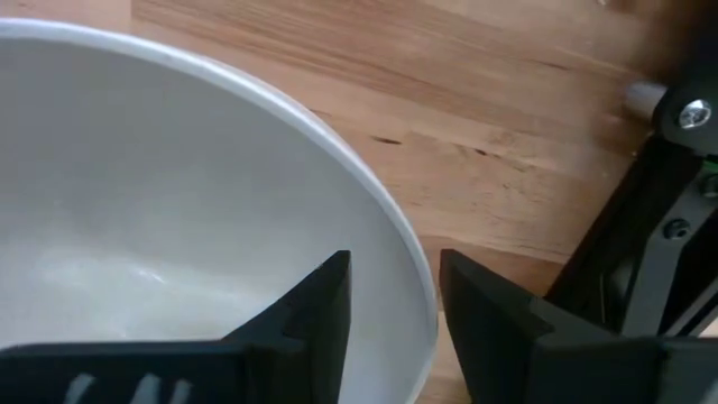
Prompt: Depth to the bowl at column 168, row 225, please. [millimetres] Digits only.
Response: 146

Prompt: Please determine how far apart the spot at column 597, row 21 and the bowl at column 168, row 225 are. [millimetres] Digits only.
Response: 180

Prompt: Find the depth of the spot at column 430, row 71. [millimetres] Digits only.
Response: 137

Prompt: What is the depth value of the spot at column 536, row 97, in millimetres? Digits only.
Response: 145

Prompt: Let me know the depth of the spot at column 178, row 361. [millimetres] Digits only.
Response: 36

Prompt: Tell me the distance from the viewpoint to the spot at column 451, row 186. [millimetres] Digits only.
Response: 162

